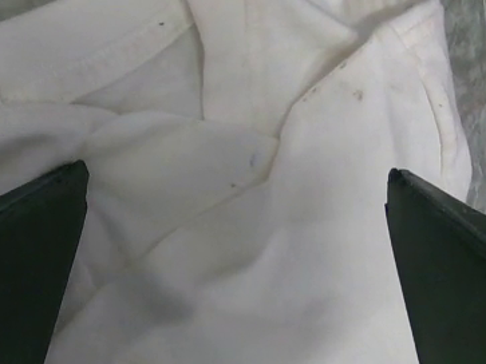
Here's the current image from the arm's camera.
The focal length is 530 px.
Prompt: How far forward is the fabric @ x=237, y=99, measured from the fingertips along where the gripper points in inches?
Response: roughly 1.7 inches

